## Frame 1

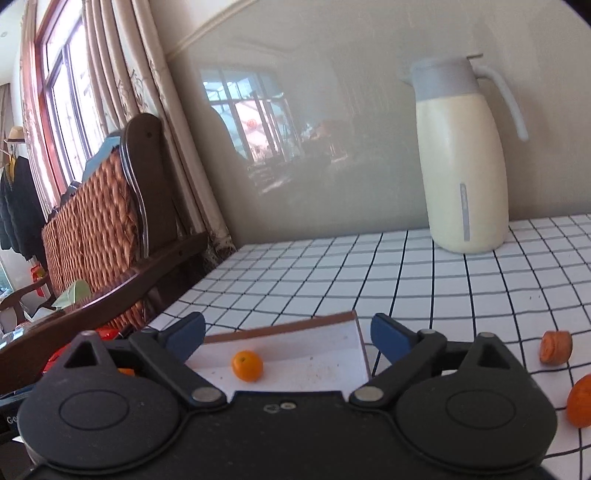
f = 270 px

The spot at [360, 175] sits forty-nine centimetres from the camera.
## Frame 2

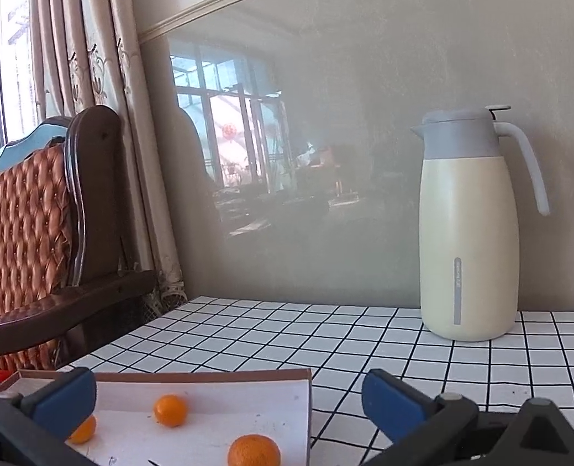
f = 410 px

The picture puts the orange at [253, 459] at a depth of twenty-six centimetres.
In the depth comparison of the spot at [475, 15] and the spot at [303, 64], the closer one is the spot at [475, 15].
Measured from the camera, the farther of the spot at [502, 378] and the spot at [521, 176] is the spot at [521, 176].
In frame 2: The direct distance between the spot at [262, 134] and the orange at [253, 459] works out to fifty-four centimetres.
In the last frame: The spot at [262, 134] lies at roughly sixty-nine centimetres from the camera.
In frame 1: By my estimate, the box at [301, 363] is twenty-five centimetres from the camera.
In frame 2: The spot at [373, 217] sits sixty-two centimetres from the camera.
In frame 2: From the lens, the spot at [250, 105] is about sixty-nine centimetres away.
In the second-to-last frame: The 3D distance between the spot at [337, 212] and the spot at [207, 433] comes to fifty-three centimetres.
